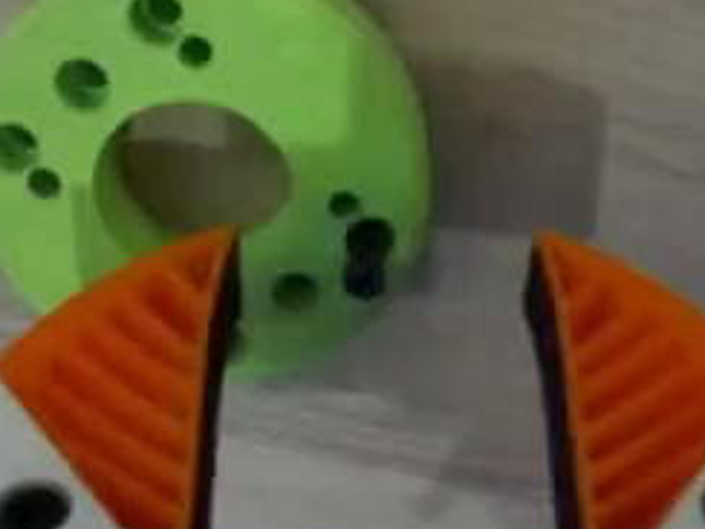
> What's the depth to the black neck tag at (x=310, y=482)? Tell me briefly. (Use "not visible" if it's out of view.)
not visible
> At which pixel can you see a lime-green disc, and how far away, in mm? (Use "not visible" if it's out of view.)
(x=195, y=151), 217 millimeters
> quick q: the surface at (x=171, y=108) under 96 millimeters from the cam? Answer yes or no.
No
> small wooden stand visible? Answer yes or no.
No
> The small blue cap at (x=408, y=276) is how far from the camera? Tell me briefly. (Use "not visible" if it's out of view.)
not visible
